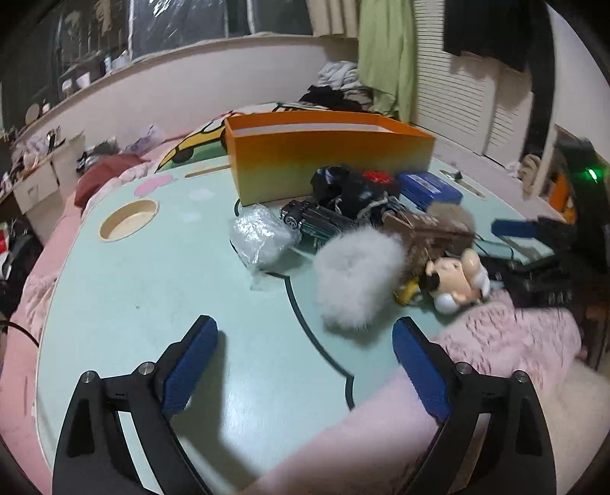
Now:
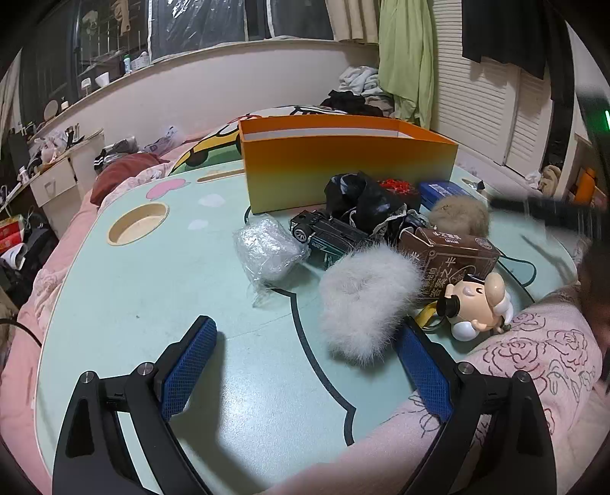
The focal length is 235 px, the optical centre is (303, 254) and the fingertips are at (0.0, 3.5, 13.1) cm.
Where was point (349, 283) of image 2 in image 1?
[340, 261]
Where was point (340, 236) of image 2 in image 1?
[328, 222]
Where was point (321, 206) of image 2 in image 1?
[307, 197]
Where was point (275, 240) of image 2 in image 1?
[269, 226]
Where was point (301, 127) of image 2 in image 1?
[286, 123]
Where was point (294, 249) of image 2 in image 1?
[287, 234]
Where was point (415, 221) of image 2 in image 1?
[396, 206]
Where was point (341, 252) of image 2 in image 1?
[329, 236]
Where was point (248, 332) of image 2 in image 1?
[247, 313]
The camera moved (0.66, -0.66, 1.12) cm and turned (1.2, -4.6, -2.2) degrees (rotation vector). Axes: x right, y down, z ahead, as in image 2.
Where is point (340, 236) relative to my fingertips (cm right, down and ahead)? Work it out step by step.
In image 1: (328, 222)
Lens distortion: small
With the camera's turn undone = (328, 222) rotated by (-1.2, 4.6, 2.2) degrees = (348, 228)
Disparity in x = 348 − 340 = 8 px, too small to triangulate
Depth ≈ 14.1 cm
Right of the camera = (x − centre x) × depth ÷ focal length = (340 − 303) × 14.1 ÷ 235 = 2.2 cm
Down from the camera = (y − centre y) × depth ÷ focal length = (236 − 254) × 14.1 ÷ 235 = -1.1 cm
From the fingertips = (right, down, depth) − fingertips = (2.2, -1.1, 14.1) − (0.0, 3.5, 13.1) = (2.2, -4.6, 1.0) cm
Would closing now pinch that exact spot? no
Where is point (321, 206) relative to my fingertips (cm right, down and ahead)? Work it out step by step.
In image 1: (307, 197)
Lens distortion: small
With the camera's turn undone = (307, 197) rotated by (-1.2, 4.6, 2.2) degrees = (328, 202)
Disparity in x = 328 − 321 = 7 px, too small to triangulate
Depth ≈ 20.2 cm
Right of the camera = (x − centre x) × depth ÷ focal length = (321 − 303) × 20.2 ÷ 235 = 1.5 cm
Down from the camera = (y − centre y) × depth ÷ focal length = (206 − 254) × 20.2 ÷ 235 = -4.1 cm
From the fingertips = (right, down, depth) − fingertips = (1.5, -4.1, 20.2) − (0.0, 3.5, 13.1) = (1.5, -7.6, 7.1) cm
Would closing now pinch that exact spot? no
